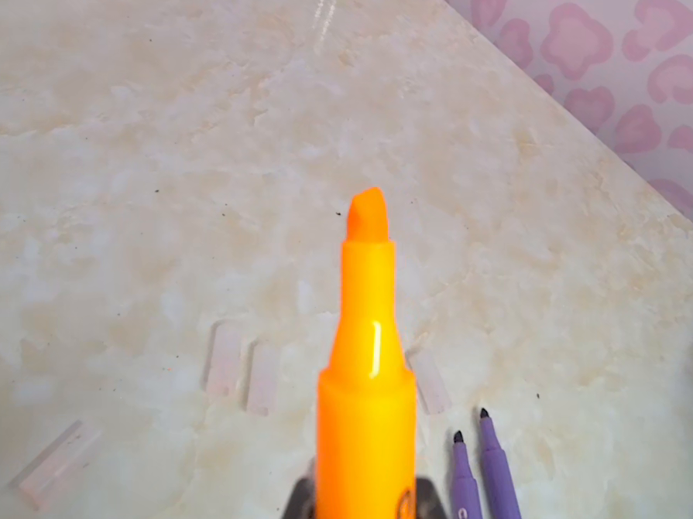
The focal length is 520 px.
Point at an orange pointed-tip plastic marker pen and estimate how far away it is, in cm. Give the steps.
Pixel: (367, 384)
Opposite edges: (318, 431), (415, 432)
Span in pixels = √((415 - 318)² + (432 - 431)²) = 97 px
Physical span ≈ 1.4 cm
Distance = focal length · physical span / span in pixels = 520 · 1.4 / 97 = 7.5 cm
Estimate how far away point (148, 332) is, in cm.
29.5
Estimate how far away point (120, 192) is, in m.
0.343
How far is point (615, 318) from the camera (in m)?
0.443
